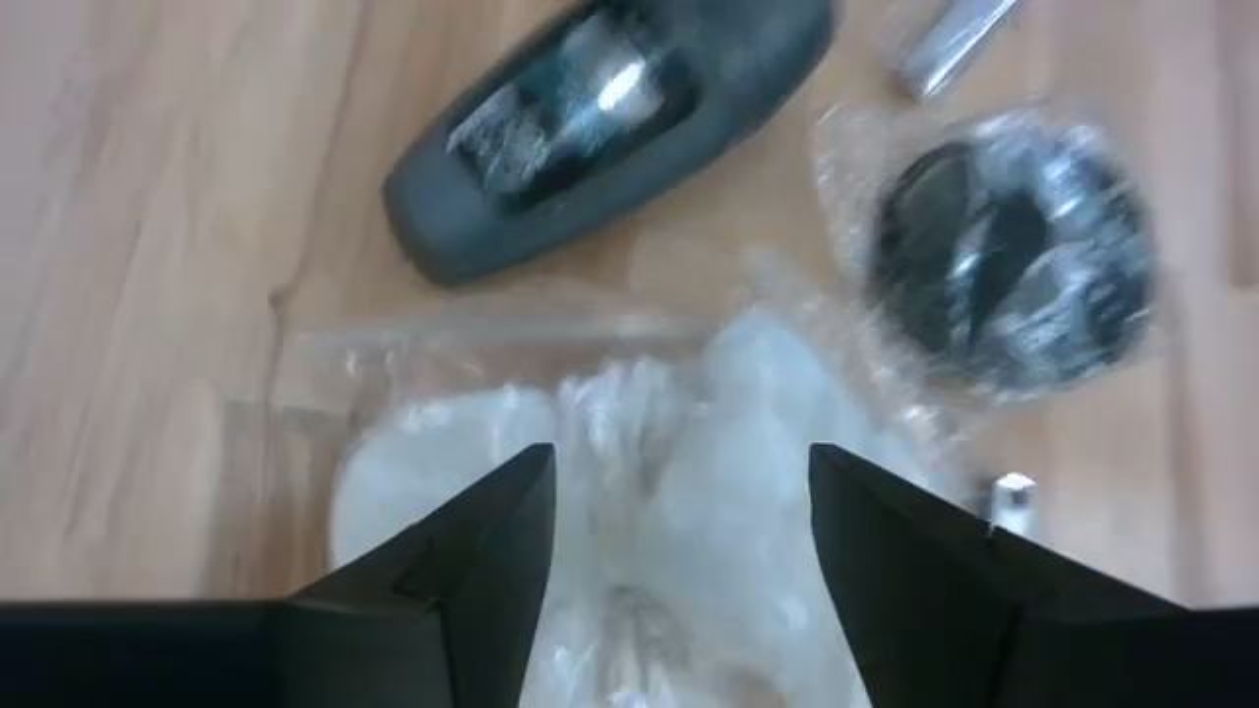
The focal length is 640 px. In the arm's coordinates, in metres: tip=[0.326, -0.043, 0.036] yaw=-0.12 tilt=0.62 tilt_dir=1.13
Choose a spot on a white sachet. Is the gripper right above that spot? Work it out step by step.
White sachet: at (630, 492)
Where the gripper would land: (654, 479)
Error right in the image: about -0.004 m
Error up in the image: about -0.002 m
Image right, in the arm's axes = (cos(yaw), sin(yaw)) = (cos(-0.12), sin(-0.12)) = (0.993, -0.120)
Image up, in the arm's axes = (-sin(yaw), cos(yaw)) = (0.120, 0.993)
Move = error right * image right + error up * image up = -0.004 * (0.993, -0.120) + (-0.002) * (0.120, 0.993) = (-0.004, -0.002) m
New position = tip + move = (0.326, -0.043) + (-0.004, -0.002) = (0.322, -0.045) m
Length of the move = sqrt((-0.004)^2 + (-0.002)^2) = 0.004 m
Lined up (within 0.02 m)? 0.004 < 0.02, so yes
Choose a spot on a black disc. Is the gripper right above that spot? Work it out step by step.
Black disc: at (1014, 246)
Where the gripper would land: (654, 479)
Error right in the image: about 0.107 m
Error up in the image: about 0.065 m
Image right, in the arm's axes = (cos(yaw), sin(yaw)) = (cos(-0.12), sin(-0.12)) = (0.993, -0.120)
Image up, in the arm's axes = (-sin(yaw), cos(yaw)) = (0.120, 0.993)
Move = error right * image right + error up * image up = 0.107 * (0.993, -0.120) + 0.065 * (0.120, 0.993) = (0.114, 0.052) m
New position = tip + move = (0.326, -0.043) + (0.114, 0.052) = (0.440, 0.009) m
Length of the move = sqrt(0.114^2 + 0.052^2) = 0.125 m
Lined up (within 0.02 m)? 0.125 >= 0.02, so no
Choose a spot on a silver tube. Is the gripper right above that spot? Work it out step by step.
Silver tube: at (955, 40)
Where the gripper would land: (654, 479)
Error right in the image: about 0.104 m
Error up in the image: about 0.139 m
Image right, in the arm's axes = (cos(yaw), sin(yaw)) = (cos(-0.12), sin(-0.12)) = (0.993, -0.120)
Image up, in the arm's axes = (-sin(yaw), cos(yaw)) = (0.120, 0.993)
Move = error right * image right + error up * image up = 0.104 * (0.993, -0.120) + 0.139 * (0.120, 0.993) = (0.120, 0.126) m
New position = tip + move = (0.326, -0.043) + (0.120, 0.126) = (0.446, 0.083) m
Length of the move = sqrt(0.120^2 + 0.126^2) = 0.174 m
Lined up (within 0.02 m)? 0.174 >= 0.02, so no
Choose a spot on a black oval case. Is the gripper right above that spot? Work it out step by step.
Black oval case: at (600, 109)
Where the gripper would land: (654, 479)
Error right in the image: about -0.015 m
Error up in the image: about 0.075 m
Image right, in the arm's axes = (cos(yaw), sin(yaw)) = (cos(-0.12), sin(-0.12)) = (0.993, -0.120)
Image up, in the arm's axes = (-sin(yaw), cos(yaw)) = (0.120, 0.993)
Move = error right * image right + error up * image up = -0.015 * (0.993, -0.120) + 0.075 * (0.120, 0.993) = (-0.006, 0.076) m
New position = tip + move = (0.326, -0.043) + (-0.006, 0.076) = (0.320, 0.033) m
Length of the move = sqrt((-0.006)^2 + 0.076^2) = 0.076 m
Lined up (within 0.02 m)? 0.076 >= 0.02, so no
